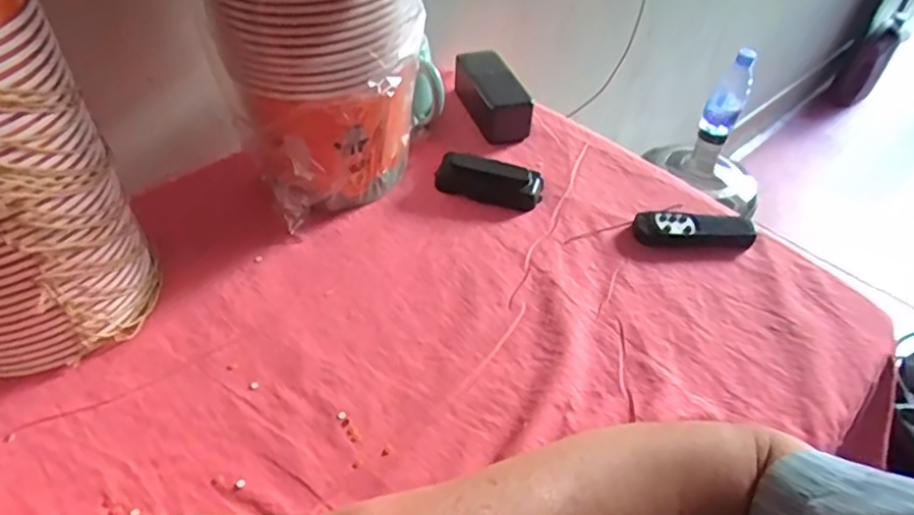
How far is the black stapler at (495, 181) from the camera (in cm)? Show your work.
Opposite edges: (436, 170), (541, 194)
Actual size ≈ 10.9 cm
Apparent size = √((541 − 436)² + (194 − 170)²) = 108 px
Focal length ≈ 620 px
Distance = focal length × actual size / apparent size = 620 × 10.9 / 108 = 62.6 cm
